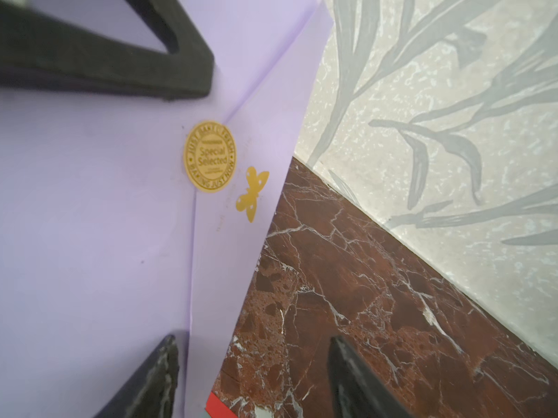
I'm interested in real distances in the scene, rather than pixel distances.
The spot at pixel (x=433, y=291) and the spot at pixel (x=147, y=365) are 0.474 meters apart.
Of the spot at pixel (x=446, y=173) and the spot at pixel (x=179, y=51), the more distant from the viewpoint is the spot at pixel (x=446, y=173).
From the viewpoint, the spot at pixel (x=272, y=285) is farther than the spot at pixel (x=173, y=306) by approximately 0.235 meters.
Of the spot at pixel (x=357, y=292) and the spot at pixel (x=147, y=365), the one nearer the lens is the spot at pixel (x=147, y=365).
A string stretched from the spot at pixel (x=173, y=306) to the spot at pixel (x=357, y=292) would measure 0.334 meters.
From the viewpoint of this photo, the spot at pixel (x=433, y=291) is 0.429 meters away.
